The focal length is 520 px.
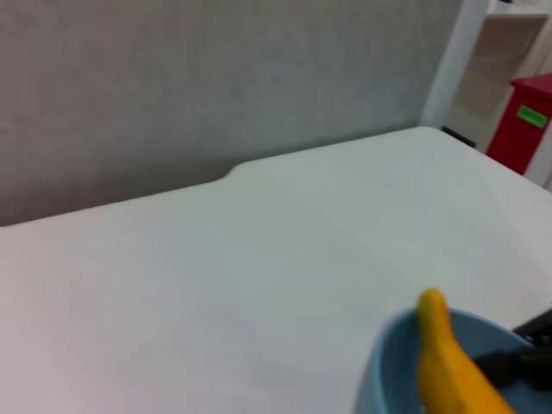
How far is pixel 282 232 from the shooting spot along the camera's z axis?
1.821 ft

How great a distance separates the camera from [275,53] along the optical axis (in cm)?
61.8

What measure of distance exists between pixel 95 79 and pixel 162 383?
0.290 meters

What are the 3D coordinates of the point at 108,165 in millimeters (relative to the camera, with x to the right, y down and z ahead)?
(-172, -47, 560)

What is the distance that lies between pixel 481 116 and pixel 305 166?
173.6cm

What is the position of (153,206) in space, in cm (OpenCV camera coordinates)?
(-12.3, -0.3, 55.5)

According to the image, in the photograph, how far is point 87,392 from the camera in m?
0.363

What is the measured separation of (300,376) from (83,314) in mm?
178

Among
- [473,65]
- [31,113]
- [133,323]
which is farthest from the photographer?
[473,65]

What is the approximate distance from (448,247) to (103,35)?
1.360 ft

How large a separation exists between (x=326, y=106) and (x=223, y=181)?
0.656 ft

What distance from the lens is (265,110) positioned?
65.8cm

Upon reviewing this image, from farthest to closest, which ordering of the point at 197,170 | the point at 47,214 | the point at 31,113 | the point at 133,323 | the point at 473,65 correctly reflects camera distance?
the point at 473,65, the point at 197,170, the point at 47,214, the point at 31,113, the point at 133,323

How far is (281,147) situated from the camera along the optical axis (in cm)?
71.5

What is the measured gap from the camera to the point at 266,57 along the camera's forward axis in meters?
0.612

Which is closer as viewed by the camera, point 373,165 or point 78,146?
point 78,146

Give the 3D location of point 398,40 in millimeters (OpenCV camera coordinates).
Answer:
(180, -236, 741)

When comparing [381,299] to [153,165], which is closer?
[381,299]

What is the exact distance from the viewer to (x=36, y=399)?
35.2 cm

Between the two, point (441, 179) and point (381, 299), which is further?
point (441, 179)

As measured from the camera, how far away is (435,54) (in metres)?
0.812

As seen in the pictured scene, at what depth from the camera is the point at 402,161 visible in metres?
0.744

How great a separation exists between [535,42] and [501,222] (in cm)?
161.0
